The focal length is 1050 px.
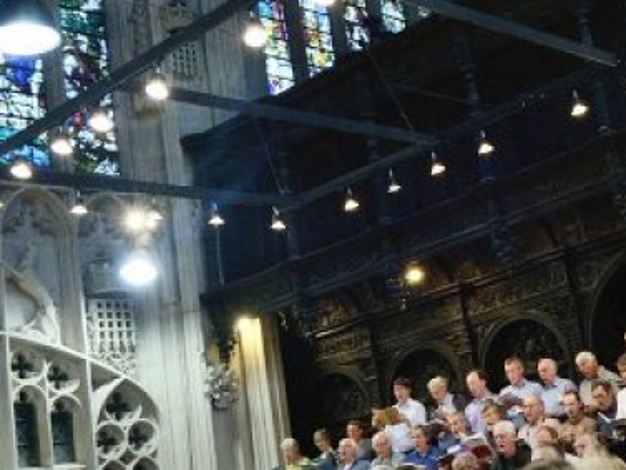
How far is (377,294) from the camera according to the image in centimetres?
1311

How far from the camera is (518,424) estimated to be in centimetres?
907

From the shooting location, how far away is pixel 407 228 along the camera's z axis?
41.4 feet

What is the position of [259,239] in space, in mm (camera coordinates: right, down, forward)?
(-654, 81, 14695)

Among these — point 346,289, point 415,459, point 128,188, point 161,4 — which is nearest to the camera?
point 415,459

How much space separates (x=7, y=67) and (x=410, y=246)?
21.8ft

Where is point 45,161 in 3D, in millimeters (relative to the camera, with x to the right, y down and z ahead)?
(-3520, -966, 15510)

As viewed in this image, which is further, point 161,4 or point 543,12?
point 161,4

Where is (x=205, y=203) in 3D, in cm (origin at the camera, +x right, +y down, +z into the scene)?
(-145, -43, 1563)

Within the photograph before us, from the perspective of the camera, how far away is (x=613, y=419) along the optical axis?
7896 millimetres

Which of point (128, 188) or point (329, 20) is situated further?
point (329, 20)

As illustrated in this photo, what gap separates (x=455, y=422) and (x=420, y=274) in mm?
3577

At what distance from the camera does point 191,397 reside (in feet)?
48.9

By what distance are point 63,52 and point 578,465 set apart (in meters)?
14.1

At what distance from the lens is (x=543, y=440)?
6.85 metres

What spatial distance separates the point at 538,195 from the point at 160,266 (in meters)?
6.20

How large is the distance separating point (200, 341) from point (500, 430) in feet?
25.4

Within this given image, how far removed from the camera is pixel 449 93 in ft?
42.0

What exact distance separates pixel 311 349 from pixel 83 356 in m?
2.91

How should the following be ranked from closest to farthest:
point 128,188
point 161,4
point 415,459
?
point 415,459 < point 128,188 < point 161,4

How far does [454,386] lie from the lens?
12.4m

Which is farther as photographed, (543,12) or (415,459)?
(543,12)

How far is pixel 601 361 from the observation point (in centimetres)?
1105
